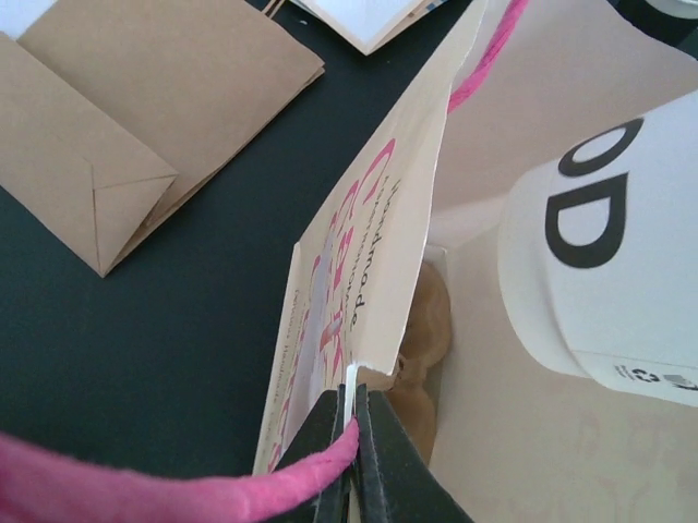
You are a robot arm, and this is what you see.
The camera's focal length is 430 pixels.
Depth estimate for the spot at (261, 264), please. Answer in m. 0.389 m.
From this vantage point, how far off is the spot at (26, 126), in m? 0.400 m.
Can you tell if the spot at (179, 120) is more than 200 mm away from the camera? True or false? True.
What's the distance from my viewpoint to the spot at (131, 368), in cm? 35.3 cm.
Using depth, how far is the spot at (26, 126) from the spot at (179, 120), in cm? 13.9 cm.
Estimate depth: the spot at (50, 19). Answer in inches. 17.2 in.
